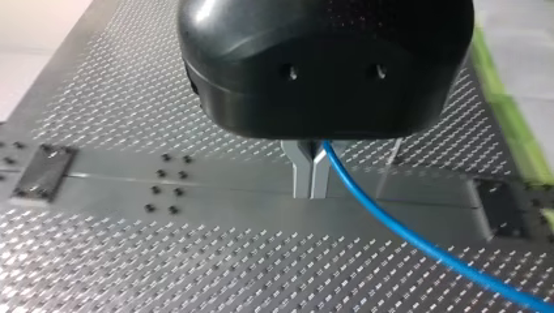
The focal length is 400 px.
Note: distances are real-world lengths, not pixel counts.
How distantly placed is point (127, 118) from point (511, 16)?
2.923 ft

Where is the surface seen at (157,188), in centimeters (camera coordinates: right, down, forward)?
(-16.9, 2.7, 54.1)

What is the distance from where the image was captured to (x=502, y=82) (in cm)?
75.0

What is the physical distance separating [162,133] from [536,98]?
66.3 cm

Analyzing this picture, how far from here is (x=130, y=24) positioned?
0.805 metres

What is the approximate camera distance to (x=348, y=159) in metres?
0.598

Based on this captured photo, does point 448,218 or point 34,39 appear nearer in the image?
point 448,218

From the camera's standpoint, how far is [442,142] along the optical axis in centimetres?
63.4

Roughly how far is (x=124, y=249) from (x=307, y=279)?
8.74 inches

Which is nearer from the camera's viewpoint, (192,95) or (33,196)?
(33,196)

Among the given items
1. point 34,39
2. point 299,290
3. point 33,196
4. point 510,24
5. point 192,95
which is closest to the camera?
point 299,290

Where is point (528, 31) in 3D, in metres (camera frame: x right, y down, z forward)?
(0.563, -0.313, 0.905)

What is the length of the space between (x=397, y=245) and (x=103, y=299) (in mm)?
353

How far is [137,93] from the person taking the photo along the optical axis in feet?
2.191

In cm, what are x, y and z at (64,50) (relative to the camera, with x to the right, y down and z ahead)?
(-39.9, -21.9, 73.3)

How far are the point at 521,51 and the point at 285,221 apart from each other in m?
0.681

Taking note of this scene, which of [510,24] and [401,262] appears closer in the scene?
[401,262]

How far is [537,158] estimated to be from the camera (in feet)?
2.044

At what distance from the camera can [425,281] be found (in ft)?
1.560

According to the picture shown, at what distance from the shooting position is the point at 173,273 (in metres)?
0.463

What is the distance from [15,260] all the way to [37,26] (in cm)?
54.0

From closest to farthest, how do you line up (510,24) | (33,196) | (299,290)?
1. (299,290)
2. (33,196)
3. (510,24)

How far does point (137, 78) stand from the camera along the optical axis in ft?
2.271
